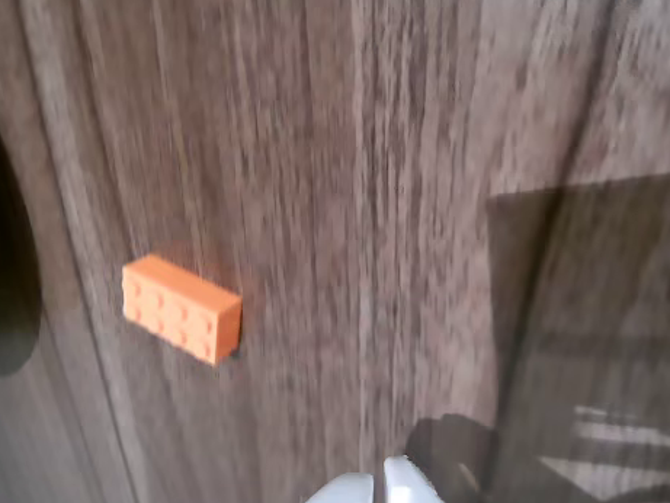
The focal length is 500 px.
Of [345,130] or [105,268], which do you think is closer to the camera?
[345,130]

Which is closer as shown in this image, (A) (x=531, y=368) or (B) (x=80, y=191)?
(A) (x=531, y=368)

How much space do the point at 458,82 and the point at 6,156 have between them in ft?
0.514

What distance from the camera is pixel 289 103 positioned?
115 millimetres

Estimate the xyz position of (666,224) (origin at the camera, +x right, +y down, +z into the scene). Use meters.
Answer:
(0.056, -0.004, 0.088)

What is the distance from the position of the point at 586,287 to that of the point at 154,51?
112mm

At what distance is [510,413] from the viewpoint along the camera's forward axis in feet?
0.371

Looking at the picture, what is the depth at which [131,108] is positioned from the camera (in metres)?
0.139

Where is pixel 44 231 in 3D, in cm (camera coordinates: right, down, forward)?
(-10.4, -0.7, 18.0)

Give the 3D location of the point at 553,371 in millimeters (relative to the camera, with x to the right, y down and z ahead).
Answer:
(46, 25, 105)

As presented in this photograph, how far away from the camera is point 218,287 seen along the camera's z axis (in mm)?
145

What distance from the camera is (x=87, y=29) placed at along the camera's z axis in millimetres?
137

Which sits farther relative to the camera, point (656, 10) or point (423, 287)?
point (423, 287)

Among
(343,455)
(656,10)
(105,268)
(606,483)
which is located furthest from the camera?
(105,268)

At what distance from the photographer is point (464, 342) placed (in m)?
0.113

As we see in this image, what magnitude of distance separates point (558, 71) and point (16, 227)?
0.187m

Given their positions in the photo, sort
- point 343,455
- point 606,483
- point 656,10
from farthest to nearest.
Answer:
point 343,455
point 606,483
point 656,10

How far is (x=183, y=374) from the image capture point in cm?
16.8

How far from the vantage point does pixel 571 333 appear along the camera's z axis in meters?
0.101

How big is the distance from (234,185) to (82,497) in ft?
0.686

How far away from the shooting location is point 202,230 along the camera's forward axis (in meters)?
0.141

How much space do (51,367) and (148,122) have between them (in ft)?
0.441

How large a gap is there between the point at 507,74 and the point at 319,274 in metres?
0.060
